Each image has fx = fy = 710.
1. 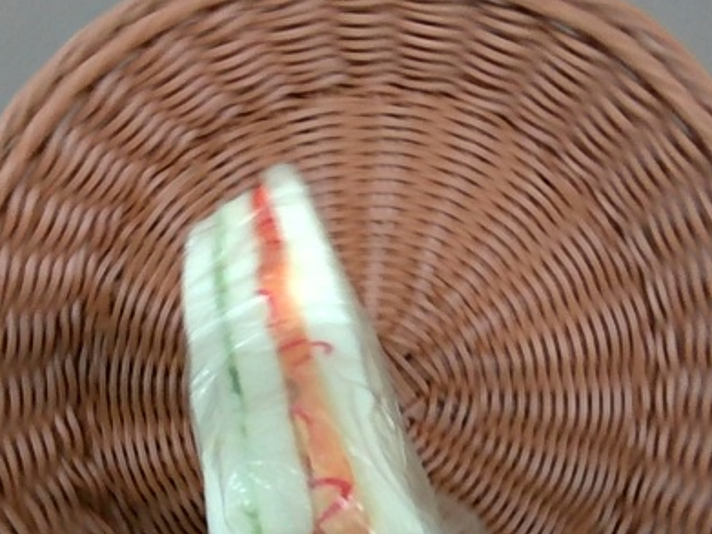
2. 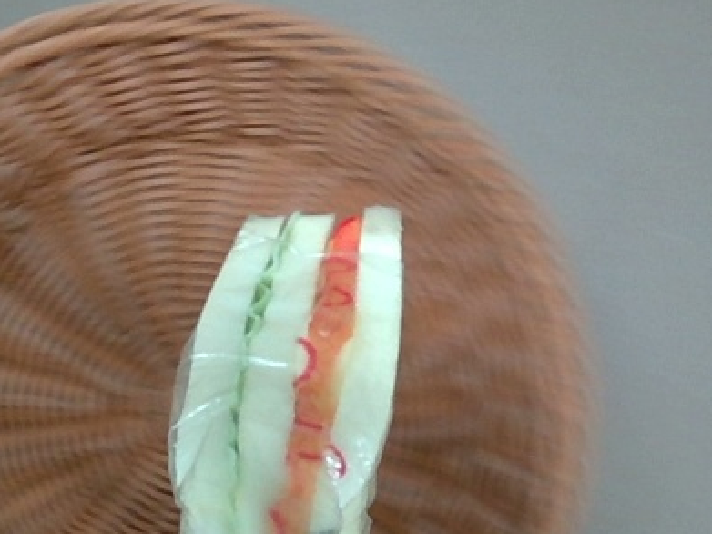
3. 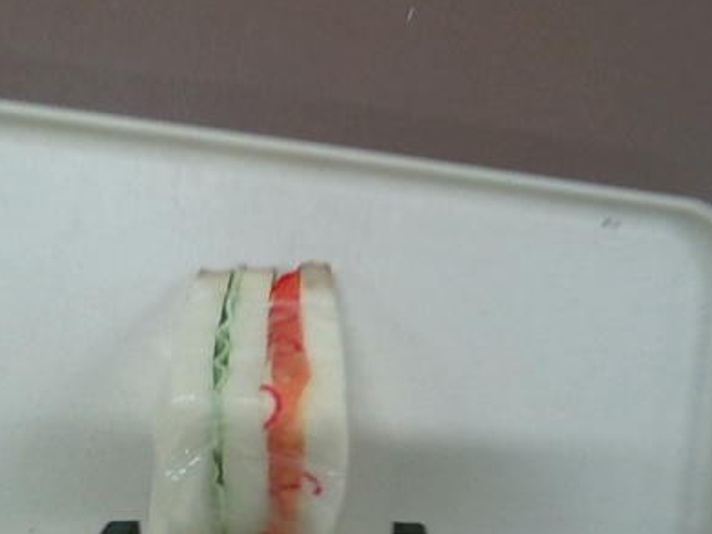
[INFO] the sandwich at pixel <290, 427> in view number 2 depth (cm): 14
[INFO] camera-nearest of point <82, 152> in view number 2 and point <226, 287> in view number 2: point <226, 287> in view number 2
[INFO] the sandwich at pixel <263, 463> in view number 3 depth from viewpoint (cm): 17
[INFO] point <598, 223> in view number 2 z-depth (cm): 30
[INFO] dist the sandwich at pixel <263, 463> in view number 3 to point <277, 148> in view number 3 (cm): 11
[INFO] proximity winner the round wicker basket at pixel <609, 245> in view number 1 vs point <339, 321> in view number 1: point <339, 321> in view number 1
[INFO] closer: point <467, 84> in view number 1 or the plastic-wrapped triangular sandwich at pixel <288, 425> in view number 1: plastic-wrapped triangular sandwich at pixel <288, 425> in view number 1
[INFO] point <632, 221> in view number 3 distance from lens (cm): 27
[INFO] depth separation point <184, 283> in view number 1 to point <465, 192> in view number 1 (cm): 5
